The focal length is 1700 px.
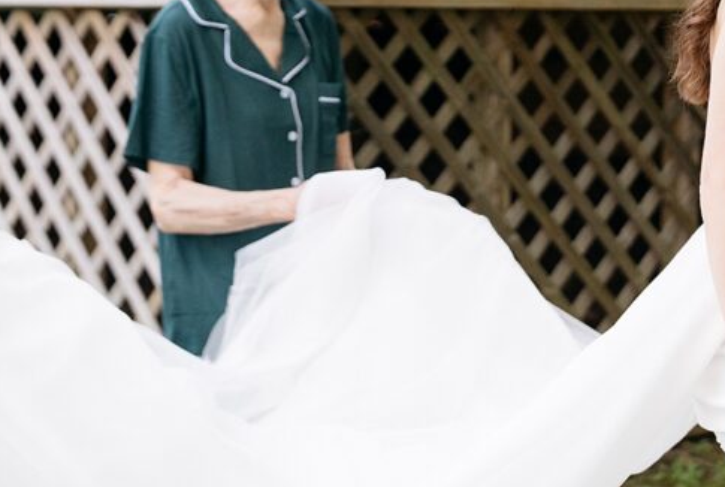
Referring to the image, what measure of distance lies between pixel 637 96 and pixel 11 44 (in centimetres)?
235

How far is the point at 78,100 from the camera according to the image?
19.8 feet

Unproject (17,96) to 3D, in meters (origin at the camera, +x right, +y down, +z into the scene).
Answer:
(-1.44, -0.62, 7.12)

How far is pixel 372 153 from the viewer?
560 centimetres

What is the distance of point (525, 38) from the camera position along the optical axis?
21.4ft

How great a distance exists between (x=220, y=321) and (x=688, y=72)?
4.55 feet

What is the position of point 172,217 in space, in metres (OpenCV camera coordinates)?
(-0.45, -0.06, 4.06)

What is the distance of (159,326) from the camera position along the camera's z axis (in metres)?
5.86

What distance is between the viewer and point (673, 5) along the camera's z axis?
6.23 m

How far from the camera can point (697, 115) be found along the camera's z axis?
6.69 meters

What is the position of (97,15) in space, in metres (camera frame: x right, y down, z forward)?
(-0.90, -0.77, 5.76)

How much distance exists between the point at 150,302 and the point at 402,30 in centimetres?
126

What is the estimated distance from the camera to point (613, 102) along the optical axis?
6.85 metres

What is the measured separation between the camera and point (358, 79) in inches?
229

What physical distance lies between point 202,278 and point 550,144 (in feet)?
8.46

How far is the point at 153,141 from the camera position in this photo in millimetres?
4112
